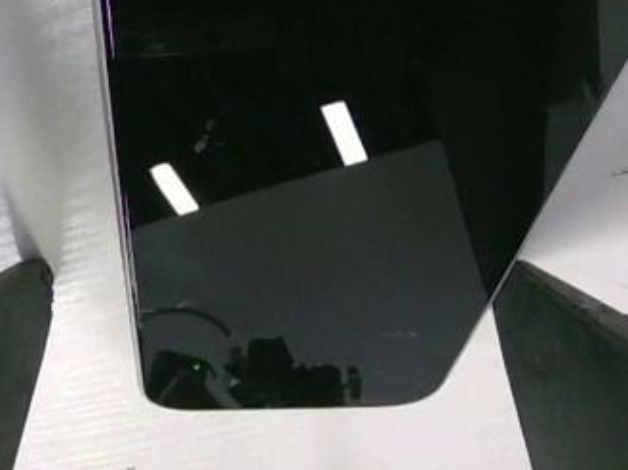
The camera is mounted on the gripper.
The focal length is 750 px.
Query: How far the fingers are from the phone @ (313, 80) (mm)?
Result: 56 millimeters
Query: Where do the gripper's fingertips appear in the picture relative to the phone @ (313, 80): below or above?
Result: below
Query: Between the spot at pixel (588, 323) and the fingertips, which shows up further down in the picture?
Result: the spot at pixel (588, 323)
